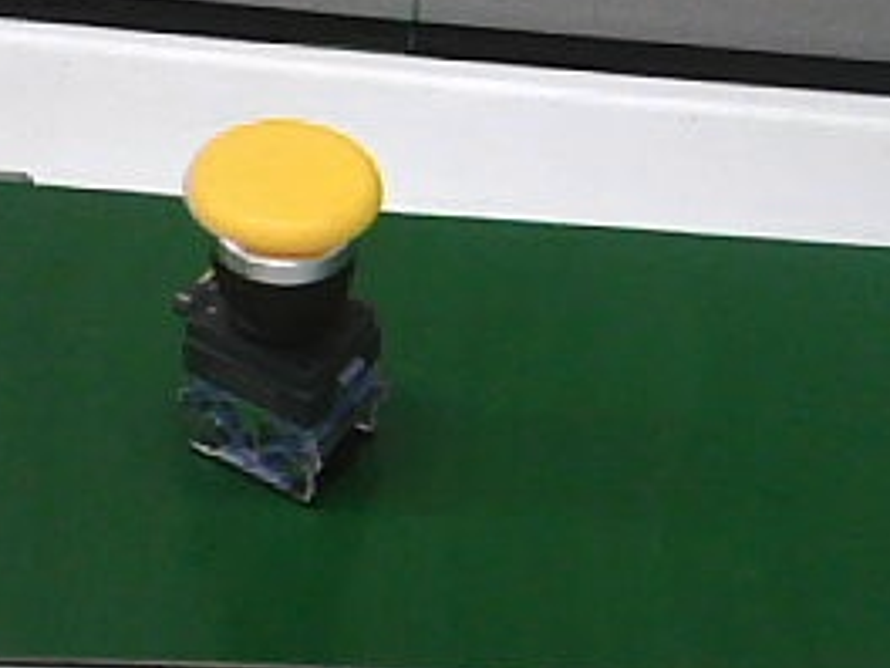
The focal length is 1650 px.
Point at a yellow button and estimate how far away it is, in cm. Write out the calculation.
Position in the image: (288, 190)
Edges: (187, 188), (382, 188)
Size in pixels = 382 - 187 = 195 px
Actual size ≈ 3.8 cm
Distance = focal length · actual size / size in pixels = 1650 · 3.8 / 195 = 32.2 cm
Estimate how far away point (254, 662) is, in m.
0.33
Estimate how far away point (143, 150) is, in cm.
54.4
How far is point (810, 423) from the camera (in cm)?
39.7
